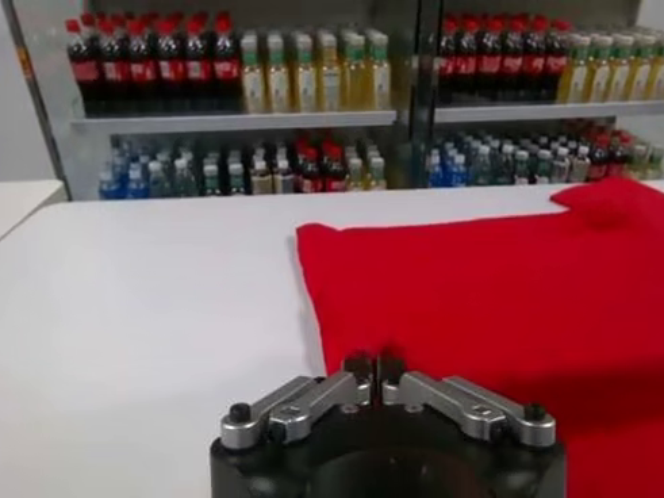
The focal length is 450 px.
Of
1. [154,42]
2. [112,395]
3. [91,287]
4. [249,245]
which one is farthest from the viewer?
[154,42]

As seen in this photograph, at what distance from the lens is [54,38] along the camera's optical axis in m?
1.132

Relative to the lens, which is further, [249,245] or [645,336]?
[249,245]

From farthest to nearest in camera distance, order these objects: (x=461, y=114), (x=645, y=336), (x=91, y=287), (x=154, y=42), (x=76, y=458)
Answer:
(x=461, y=114), (x=154, y=42), (x=91, y=287), (x=645, y=336), (x=76, y=458)

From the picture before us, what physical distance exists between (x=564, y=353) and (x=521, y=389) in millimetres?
45

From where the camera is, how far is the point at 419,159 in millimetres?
1274

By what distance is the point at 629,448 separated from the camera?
233 millimetres

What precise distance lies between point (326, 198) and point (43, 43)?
0.988 metres

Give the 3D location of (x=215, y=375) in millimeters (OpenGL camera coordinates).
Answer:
(-74, -81, -286)

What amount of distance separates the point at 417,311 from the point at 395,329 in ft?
0.094

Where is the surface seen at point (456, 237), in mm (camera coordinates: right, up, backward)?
(124, 11, -441)

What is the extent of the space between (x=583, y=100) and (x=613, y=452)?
1434 mm

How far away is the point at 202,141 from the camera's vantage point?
1494mm

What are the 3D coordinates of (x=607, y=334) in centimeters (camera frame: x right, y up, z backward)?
(19.6, -6.1, -30.9)

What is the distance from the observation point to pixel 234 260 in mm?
413

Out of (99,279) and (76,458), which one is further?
(99,279)

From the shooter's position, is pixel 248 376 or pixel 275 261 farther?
pixel 275 261

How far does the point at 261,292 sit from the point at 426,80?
980 millimetres

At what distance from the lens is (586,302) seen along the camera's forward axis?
0.347 meters

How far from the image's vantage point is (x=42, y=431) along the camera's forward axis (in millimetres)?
250

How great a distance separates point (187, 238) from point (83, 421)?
0.223 meters

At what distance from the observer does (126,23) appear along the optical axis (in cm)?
119.6

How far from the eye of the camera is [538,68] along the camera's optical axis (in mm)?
1307
